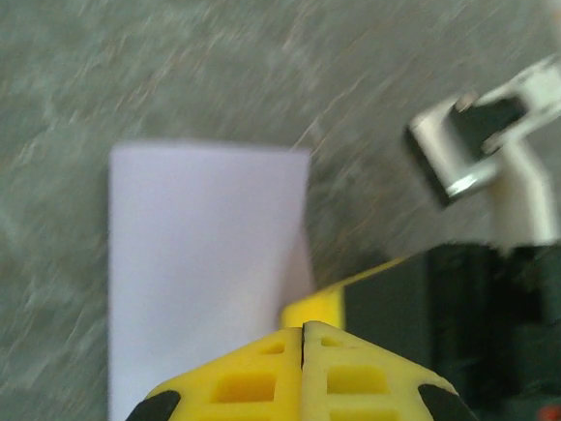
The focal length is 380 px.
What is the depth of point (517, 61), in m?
0.342
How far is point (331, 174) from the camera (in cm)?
19.9
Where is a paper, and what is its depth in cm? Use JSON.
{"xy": [207, 241], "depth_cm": 15.6}
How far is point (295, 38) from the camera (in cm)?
20.0
